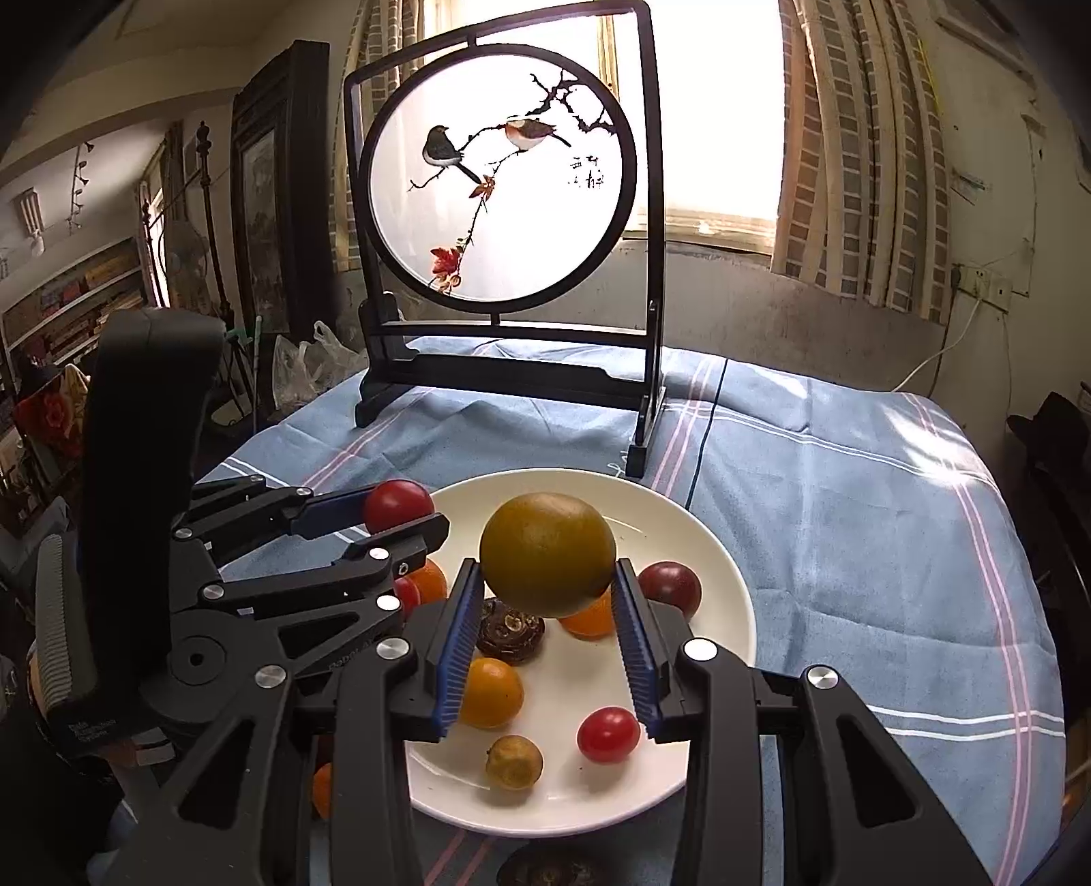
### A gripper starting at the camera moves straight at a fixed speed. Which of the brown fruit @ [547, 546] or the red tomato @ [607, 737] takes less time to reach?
the brown fruit

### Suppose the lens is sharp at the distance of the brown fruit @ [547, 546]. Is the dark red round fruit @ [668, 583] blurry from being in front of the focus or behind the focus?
behind the focus

